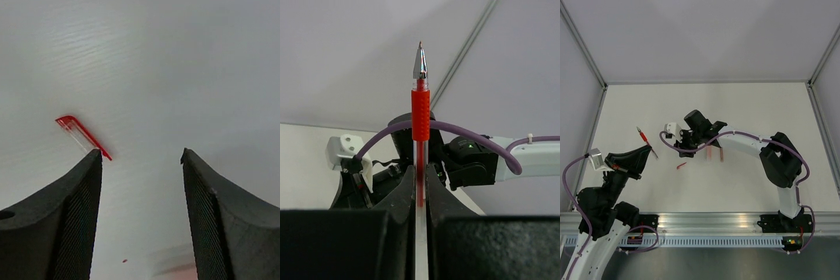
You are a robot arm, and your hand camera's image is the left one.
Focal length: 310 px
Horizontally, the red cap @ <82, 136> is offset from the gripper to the left.
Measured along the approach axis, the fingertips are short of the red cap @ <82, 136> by 6.2 cm.
